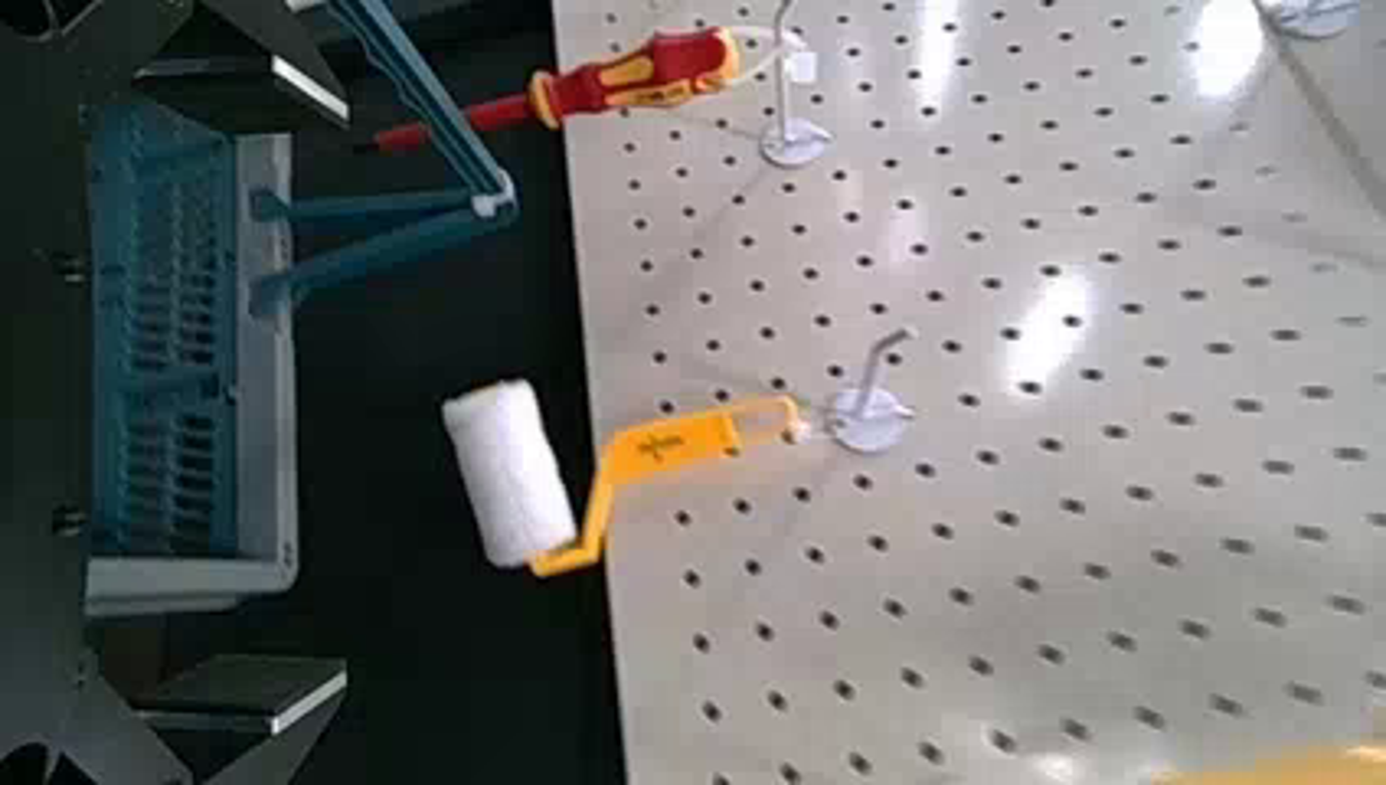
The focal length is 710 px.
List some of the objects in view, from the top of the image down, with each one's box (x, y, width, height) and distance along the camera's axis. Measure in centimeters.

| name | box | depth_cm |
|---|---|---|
| white perforated pegboard | [566, 0, 820, 785] | 30.4 |
| white pegboard hook | [762, 0, 72, 167] | 40.6 |
| red yellow screwdriver | [356, 26, 386, 128] | 33.2 |
| teal gray plastic basket | [88, 101, 151, 455] | 31.5 |
| white pegboard hook | [830, 327, 89, 124] | 33.8 |
| yellow paint roller | [441, 383, 366, 193] | 31.7 |

